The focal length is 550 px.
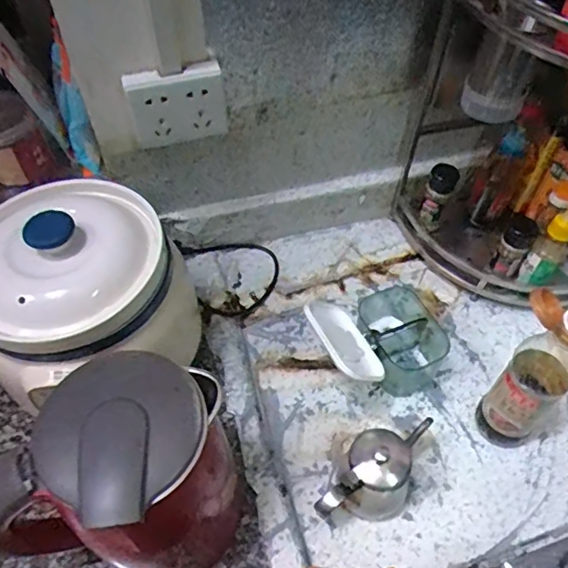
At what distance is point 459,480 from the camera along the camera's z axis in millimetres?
634

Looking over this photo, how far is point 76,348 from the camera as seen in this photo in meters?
0.512

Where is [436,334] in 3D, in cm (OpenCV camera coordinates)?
(19.3, 6.4, 69.4)

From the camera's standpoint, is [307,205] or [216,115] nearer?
[216,115]

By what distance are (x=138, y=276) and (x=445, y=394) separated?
0.412 m

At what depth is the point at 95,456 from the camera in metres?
0.411

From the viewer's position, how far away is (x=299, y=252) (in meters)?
0.826

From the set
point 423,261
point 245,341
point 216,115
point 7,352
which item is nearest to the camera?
point 7,352

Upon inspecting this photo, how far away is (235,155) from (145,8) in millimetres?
212

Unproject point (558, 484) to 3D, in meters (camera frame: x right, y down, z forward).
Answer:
(0.315, 0.230, 0.629)

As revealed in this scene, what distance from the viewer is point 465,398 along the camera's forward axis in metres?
0.696

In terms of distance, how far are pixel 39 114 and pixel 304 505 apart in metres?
0.566

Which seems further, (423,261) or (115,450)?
(423,261)

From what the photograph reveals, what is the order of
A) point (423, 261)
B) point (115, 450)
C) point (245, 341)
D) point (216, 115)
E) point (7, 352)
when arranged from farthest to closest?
point (423, 261), point (245, 341), point (216, 115), point (7, 352), point (115, 450)

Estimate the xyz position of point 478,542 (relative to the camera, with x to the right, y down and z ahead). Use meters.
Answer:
(0.210, 0.279, 0.591)

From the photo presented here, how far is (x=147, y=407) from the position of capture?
431 millimetres

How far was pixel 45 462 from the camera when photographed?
1.336ft

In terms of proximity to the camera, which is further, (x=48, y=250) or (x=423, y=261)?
(x=423, y=261)

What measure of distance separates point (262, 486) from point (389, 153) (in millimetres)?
489

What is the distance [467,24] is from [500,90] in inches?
3.20

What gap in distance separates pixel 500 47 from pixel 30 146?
22.14 inches

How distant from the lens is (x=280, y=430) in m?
0.661

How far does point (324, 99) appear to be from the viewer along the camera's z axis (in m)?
0.686
